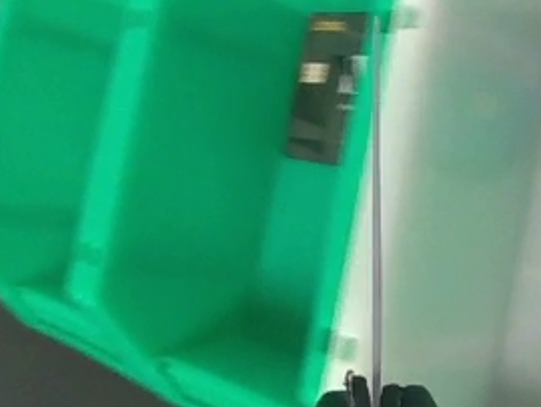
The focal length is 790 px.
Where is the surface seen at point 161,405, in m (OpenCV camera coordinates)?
(-0.050, 0.095, 0.383)

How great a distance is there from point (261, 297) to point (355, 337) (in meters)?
0.135

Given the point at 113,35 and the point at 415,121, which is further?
the point at 113,35

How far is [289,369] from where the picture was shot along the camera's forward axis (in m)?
0.305

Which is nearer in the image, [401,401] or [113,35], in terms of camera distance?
[401,401]

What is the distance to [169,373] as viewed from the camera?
31.2 centimetres

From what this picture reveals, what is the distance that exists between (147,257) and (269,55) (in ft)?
0.316

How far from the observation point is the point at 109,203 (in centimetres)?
29.1

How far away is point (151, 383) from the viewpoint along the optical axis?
1.076 ft

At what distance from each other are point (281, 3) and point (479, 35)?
122 mm

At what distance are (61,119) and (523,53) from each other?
24.5 centimetres

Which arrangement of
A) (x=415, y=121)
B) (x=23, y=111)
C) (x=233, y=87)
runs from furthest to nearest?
(x=23, y=111), (x=233, y=87), (x=415, y=121)

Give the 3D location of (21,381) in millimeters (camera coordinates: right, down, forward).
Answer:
(-142, 102, 475)

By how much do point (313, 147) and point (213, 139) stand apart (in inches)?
1.66

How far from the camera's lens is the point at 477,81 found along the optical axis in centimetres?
22.1

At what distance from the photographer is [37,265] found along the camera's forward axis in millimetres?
405

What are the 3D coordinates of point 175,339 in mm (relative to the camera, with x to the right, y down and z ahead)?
(-36, 53, 317)

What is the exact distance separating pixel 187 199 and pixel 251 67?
0.196 ft

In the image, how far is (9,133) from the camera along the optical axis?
384 millimetres

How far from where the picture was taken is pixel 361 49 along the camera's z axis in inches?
12.27

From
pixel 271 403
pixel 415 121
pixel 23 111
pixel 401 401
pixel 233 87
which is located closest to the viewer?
pixel 401 401

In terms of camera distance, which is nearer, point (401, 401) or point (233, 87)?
point (401, 401)

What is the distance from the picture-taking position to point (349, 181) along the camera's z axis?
0.703 ft
